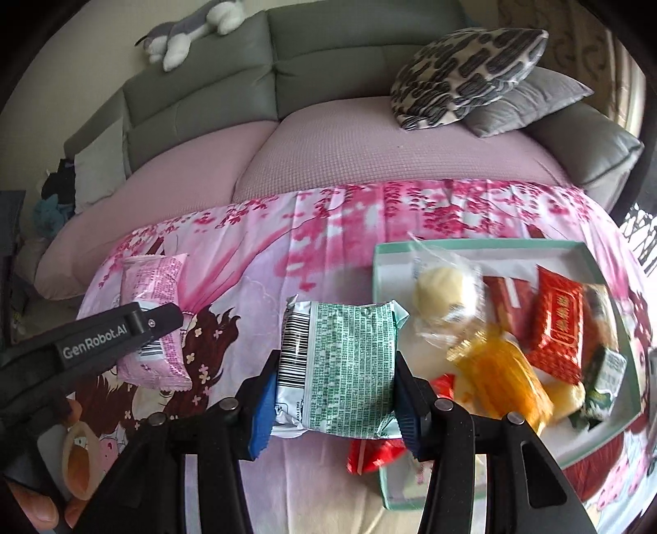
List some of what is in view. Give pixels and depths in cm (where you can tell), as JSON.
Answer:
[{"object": "orange-wrapped snack", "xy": [505, 370], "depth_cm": 14.2}, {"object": "mint-green tray", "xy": [472, 247], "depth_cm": 23.4}, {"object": "green-and-white snack packet", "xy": [341, 366], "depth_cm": 10.0}, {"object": "red packet", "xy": [561, 325]}]

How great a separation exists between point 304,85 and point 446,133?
57.2 cm

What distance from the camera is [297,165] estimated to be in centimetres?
42.2

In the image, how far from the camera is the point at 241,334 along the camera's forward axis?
244 mm

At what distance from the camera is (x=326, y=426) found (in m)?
0.088

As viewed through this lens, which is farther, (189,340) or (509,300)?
(189,340)

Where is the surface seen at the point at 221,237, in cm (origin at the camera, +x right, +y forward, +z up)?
(-16.2, 33.6, 7.7)

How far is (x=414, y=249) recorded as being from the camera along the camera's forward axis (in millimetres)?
240

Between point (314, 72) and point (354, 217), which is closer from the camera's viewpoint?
point (354, 217)

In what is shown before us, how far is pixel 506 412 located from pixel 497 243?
17.3 cm

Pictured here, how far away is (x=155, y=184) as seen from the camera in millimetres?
559

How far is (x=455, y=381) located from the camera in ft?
0.549

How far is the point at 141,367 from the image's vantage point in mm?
117

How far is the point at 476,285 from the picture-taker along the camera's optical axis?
189 millimetres

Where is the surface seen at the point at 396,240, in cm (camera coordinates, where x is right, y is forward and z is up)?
(7.2, 27.9, 5.6)

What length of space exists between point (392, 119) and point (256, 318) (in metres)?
0.493

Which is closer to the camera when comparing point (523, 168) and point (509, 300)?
point (509, 300)

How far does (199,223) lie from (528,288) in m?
0.458
